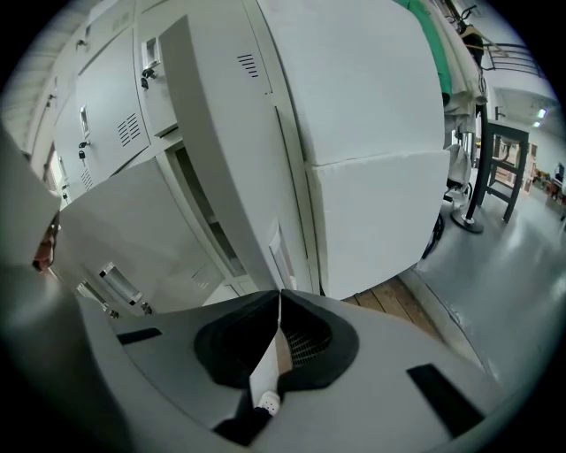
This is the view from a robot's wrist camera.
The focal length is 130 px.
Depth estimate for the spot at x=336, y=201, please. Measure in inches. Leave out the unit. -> 10
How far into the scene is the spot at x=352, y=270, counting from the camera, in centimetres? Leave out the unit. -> 37
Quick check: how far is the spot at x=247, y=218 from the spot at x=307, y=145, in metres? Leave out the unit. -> 0.24
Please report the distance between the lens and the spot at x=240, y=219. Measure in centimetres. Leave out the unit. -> 9
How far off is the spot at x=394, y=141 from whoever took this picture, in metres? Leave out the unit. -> 0.23
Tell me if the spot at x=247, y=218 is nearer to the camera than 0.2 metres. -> yes
